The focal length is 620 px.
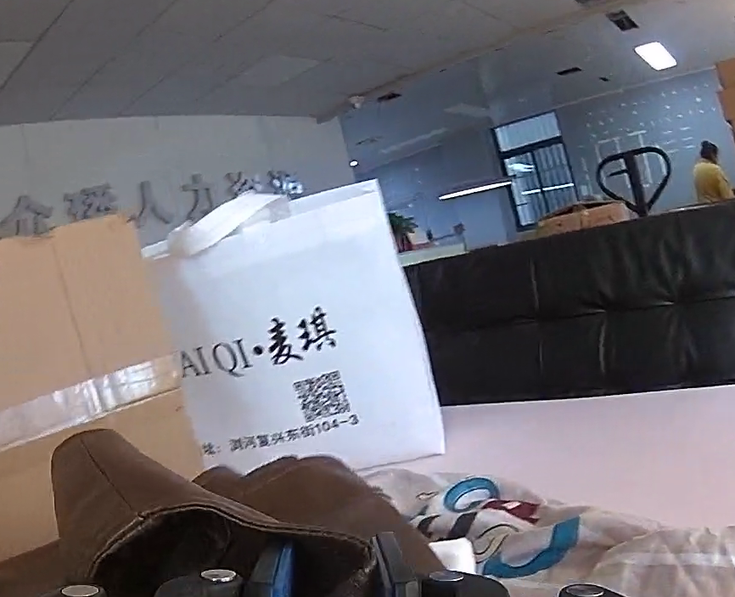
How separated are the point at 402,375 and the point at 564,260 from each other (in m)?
1.031

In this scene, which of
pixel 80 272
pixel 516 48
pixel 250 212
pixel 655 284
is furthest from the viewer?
pixel 516 48

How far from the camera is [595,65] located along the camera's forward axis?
4.878m

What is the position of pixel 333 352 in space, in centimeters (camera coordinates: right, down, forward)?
(-3.0, 4.8, 56.0)

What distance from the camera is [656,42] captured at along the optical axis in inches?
181.50

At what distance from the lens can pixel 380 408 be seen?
577 mm

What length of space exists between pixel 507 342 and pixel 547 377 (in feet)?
0.497

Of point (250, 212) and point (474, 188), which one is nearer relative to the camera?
point (250, 212)

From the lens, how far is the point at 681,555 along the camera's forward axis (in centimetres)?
21.4

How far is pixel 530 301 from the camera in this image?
5.145ft

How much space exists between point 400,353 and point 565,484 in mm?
204

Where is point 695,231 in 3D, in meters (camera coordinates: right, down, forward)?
(0.688, -0.162, 1.206)

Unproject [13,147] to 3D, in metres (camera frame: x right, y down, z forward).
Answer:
(-2.402, -1.130, 3.814)

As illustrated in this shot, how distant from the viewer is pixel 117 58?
11.597 feet

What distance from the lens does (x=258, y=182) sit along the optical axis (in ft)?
17.605

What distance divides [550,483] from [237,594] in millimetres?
380

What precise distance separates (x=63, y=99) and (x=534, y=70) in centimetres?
368.1

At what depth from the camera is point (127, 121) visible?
4509mm

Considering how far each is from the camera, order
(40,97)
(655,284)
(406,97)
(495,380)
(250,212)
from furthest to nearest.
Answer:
(406,97), (40,97), (495,380), (655,284), (250,212)

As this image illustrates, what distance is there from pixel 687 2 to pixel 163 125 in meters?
4.258

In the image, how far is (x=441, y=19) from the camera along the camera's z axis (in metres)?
4.251

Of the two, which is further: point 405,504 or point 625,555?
point 405,504

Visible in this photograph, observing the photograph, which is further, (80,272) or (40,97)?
(40,97)
